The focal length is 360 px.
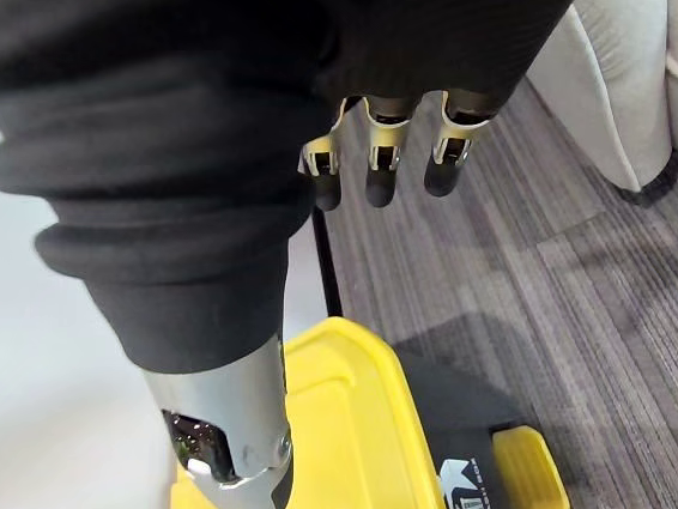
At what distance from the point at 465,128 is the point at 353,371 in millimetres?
203

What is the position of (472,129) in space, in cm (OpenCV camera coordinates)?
(4.9, -4.6, 13.9)

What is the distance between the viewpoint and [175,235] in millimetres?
49

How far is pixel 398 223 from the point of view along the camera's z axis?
0.866 metres

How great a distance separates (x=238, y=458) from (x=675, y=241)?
674mm

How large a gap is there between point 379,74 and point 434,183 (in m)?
0.119

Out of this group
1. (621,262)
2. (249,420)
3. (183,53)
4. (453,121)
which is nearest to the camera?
(183,53)

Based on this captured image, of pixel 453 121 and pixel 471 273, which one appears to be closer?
pixel 453 121

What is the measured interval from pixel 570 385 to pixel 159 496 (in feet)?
1.925

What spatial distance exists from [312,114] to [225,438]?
0.196 feet

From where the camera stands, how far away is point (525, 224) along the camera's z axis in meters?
0.669

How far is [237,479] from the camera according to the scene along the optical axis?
70mm

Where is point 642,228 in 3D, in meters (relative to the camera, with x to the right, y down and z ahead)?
(0.451, -0.038, 0.554)

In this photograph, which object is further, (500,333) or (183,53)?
(500,333)

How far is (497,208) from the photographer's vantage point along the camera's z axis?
0.714 m

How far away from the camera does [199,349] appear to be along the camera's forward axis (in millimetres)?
58

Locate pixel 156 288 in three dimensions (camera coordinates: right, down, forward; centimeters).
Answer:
(-2.7, 0.5, 5.3)

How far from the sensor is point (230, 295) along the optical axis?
5.6 cm

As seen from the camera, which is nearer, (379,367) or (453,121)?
(453,121)

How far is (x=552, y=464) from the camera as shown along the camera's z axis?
497mm

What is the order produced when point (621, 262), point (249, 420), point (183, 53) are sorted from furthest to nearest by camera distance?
point (621, 262) → point (249, 420) → point (183, 53)

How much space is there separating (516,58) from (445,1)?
0.027m

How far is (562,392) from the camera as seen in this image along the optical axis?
0.544 m
